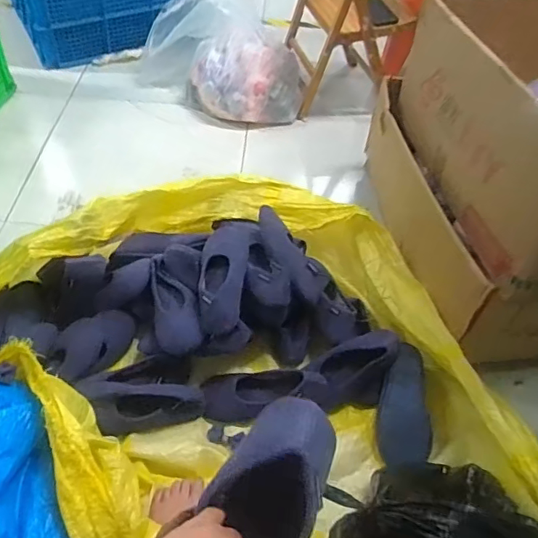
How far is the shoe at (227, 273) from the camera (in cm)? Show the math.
Edge pixels: (229, 222), (214, 338)
Physical size across the view ≈ 24.4 cm
Size in pixels = √((229 - 214)² + (338 - 222)²) = 117 px
Focal length ≈ 540 px
Distance = focal length × physical size / size in pixels = 540 × 24.4 / 117 = 112.6 cm
